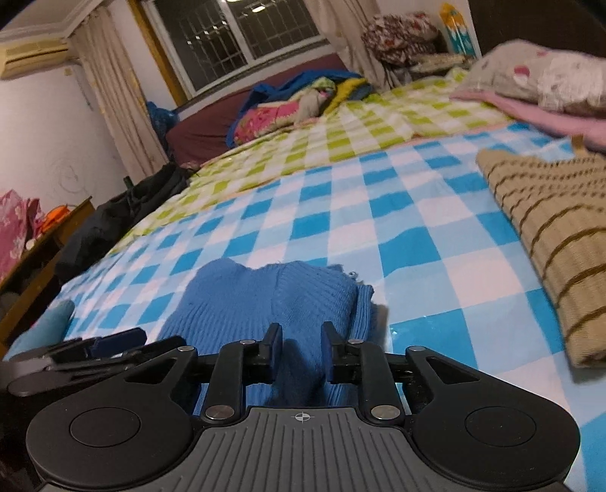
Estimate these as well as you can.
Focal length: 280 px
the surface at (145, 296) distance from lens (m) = 0.405
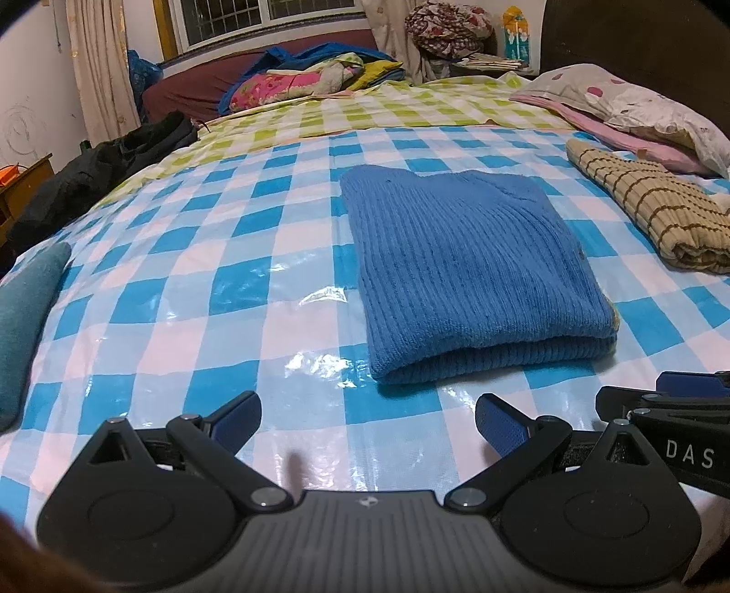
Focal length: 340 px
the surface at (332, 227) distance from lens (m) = 0.329
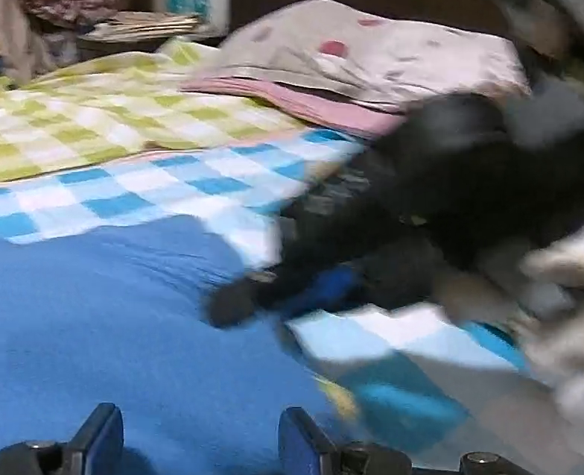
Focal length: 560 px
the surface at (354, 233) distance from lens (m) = 0.171
